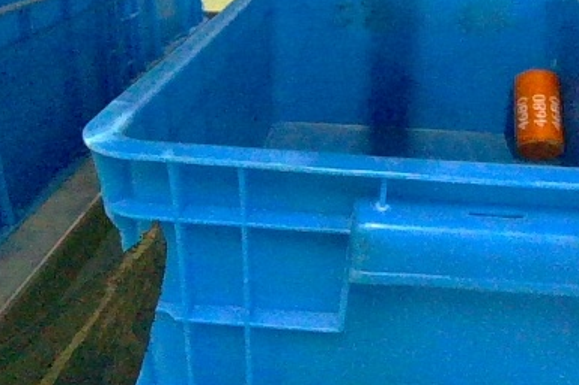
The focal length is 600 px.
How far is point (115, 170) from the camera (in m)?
0.230
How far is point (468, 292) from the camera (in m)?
0.237
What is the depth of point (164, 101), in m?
0.296
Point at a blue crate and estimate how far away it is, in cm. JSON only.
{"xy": [375, 266], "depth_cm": 21.9}
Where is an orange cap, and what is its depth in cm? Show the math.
Pixel: (539, 121)
Opposite edges: (514, 116), (561, 113)
Apparent size = sqrt((561 - 514)^2 + (116 - 113)^2) = 47 px
Actual size: about 4.3 cm
Distance from the camera = focal length * actual size / apparent size = 600 * 4.3 / 47 = 54.9 cm
